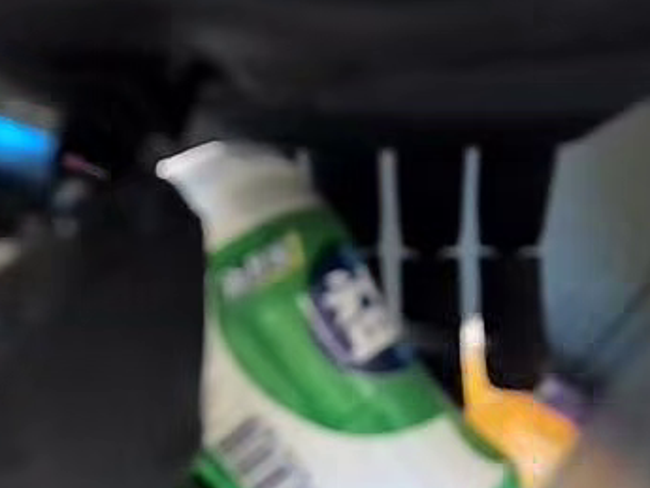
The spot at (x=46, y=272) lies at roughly 0.07 meters from the camera.
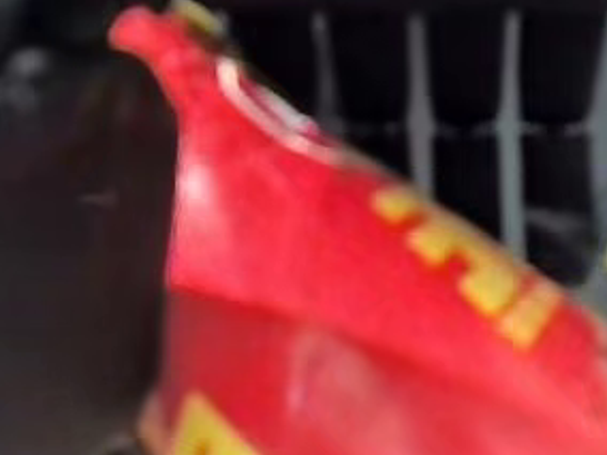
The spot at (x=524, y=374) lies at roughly 0.08 meters from the camera.
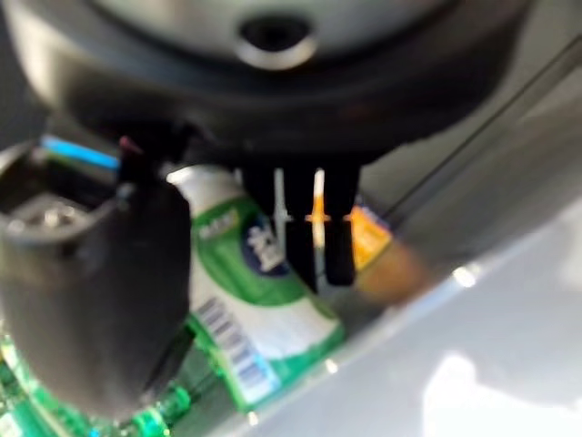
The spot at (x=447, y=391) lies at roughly 0.07 meters from the camera.
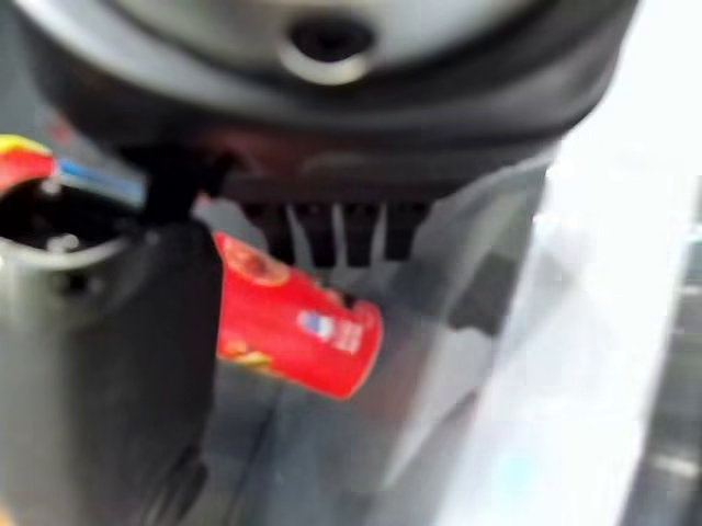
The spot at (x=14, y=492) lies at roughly 0.07 meters from the camera.
